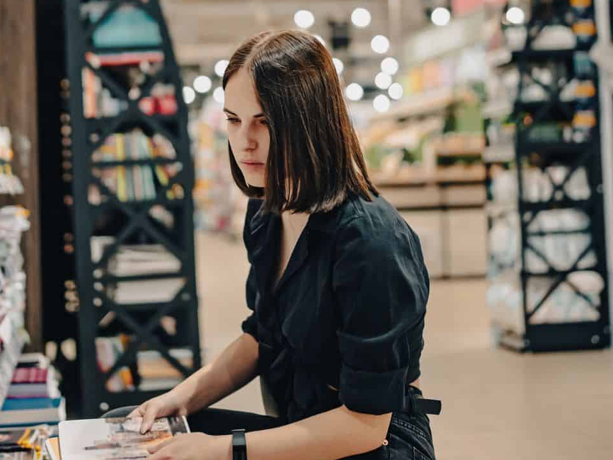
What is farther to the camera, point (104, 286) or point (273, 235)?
point (104, 286)

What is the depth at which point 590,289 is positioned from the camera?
6324 mm

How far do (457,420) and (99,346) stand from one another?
5.73 ft

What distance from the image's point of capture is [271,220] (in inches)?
83.5

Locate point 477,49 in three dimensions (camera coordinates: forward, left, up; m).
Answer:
(11.30, -1.95, 2.06)

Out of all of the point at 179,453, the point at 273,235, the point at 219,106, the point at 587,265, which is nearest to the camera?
the point at 179,453

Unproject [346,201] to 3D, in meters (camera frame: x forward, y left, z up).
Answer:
(1.90, -0.08, 0.06)

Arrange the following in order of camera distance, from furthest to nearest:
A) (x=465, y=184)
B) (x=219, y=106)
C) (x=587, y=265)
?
(x=219, y=106)
(x=465, y=184)
(x=587, y=265)

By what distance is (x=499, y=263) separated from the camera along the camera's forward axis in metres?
6.69

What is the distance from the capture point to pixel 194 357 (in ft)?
15.8

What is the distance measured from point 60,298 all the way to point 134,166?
1.02 m

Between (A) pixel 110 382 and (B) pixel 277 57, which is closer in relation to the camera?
(B) pixel 277 57

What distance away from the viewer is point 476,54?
1072 centimetres

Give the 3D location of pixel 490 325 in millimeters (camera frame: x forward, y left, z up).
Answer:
(7350, -1363, -708)

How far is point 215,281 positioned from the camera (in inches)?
460

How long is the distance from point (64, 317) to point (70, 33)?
161 centimetres

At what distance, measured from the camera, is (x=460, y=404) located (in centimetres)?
496

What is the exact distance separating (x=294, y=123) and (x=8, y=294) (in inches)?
79.9

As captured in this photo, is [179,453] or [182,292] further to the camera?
[182,292]

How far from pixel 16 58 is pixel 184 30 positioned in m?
16.2

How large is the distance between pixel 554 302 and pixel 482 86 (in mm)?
4854

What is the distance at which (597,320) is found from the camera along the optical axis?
6.38 meters

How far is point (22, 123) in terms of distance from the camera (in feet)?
16.0
